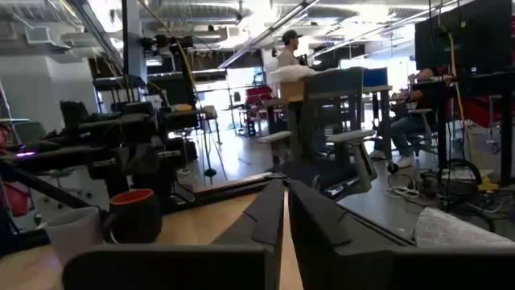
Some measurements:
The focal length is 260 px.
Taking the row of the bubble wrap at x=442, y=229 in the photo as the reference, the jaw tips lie above it.
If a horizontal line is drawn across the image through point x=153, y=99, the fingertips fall below it.
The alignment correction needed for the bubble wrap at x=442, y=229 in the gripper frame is 16 centimetres to the right and 10 centimetres down.
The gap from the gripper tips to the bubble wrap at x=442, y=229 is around 21 centimetres.
